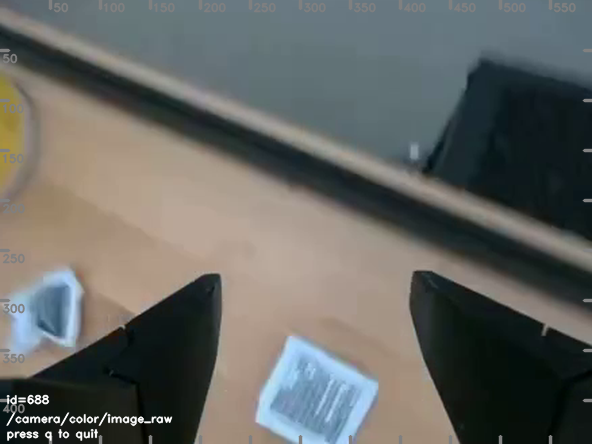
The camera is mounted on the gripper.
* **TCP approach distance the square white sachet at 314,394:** 8.8 centimeters
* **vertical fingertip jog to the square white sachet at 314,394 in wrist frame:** down by 11.5 centimeters
